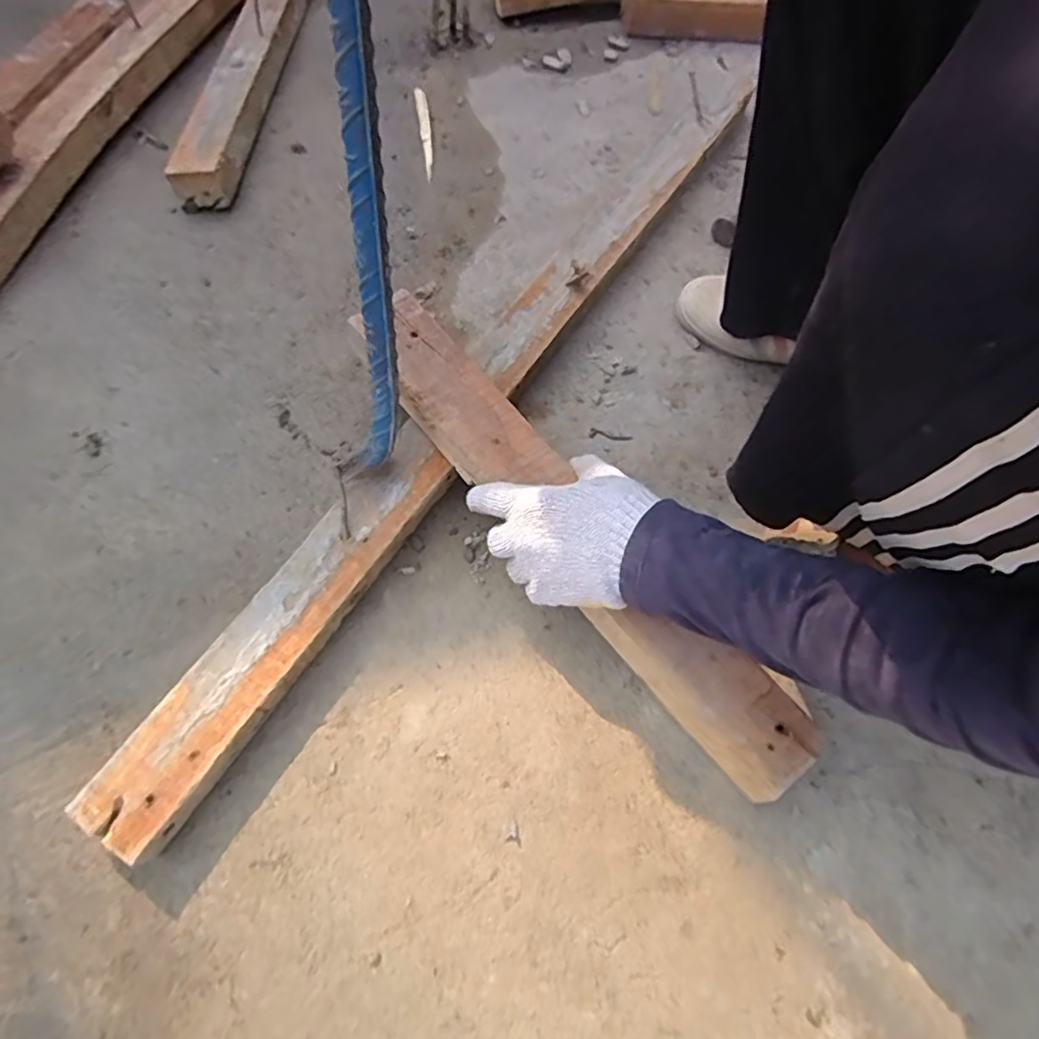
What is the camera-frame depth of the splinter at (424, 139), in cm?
74.8
